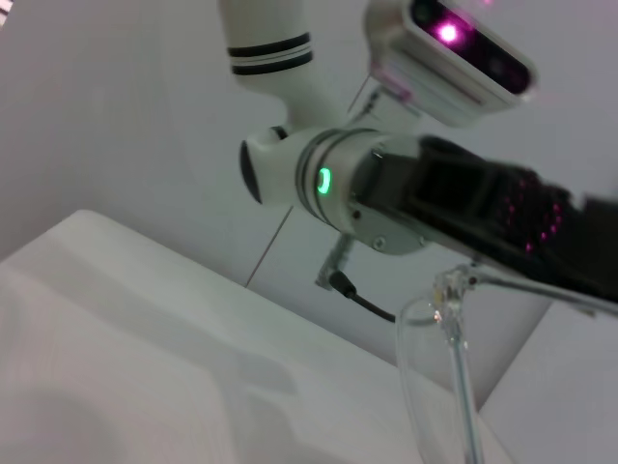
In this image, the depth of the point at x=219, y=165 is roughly 701 mm.
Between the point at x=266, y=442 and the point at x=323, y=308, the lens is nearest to the point at x=266, y=442.
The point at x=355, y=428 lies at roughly 552 mm from the camera.
